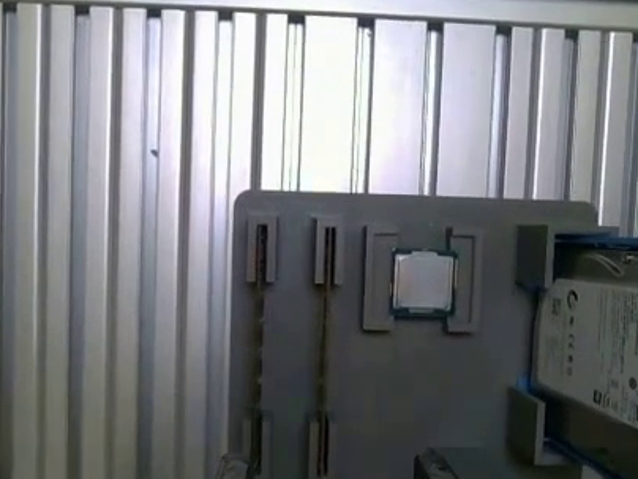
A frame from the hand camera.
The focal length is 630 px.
1. Starting at the ram at [322, 353] in the picture, which direction, left or right, leads horizontally to the square processor chip at [422, 285]?
right
2. Which way would a fan aimed from the ram at [322, 353] at the square processor chip at [422, 285] push the air, right or left as seen by the camera?
right
